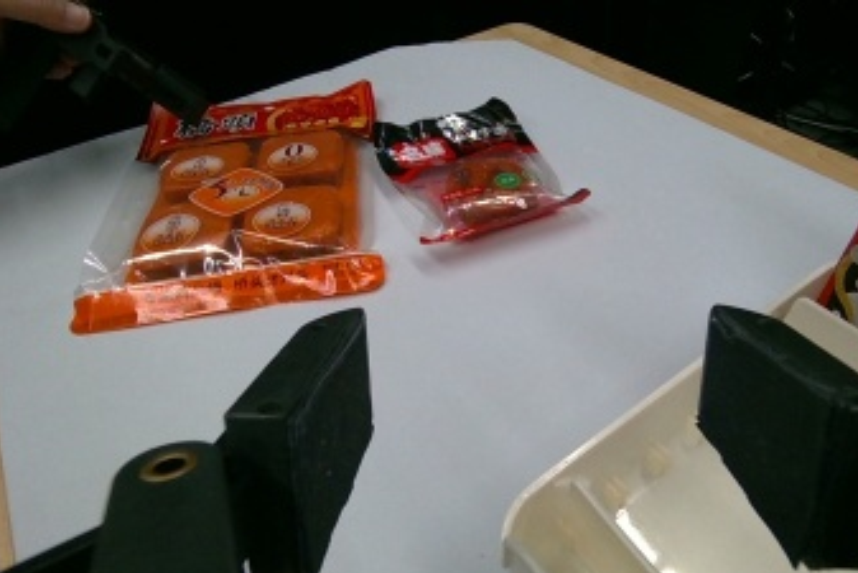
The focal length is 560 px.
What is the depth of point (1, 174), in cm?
44.1
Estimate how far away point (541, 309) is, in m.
0.31
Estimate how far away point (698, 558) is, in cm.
21.5
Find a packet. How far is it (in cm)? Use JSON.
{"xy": [230, 235], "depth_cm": 34.2}
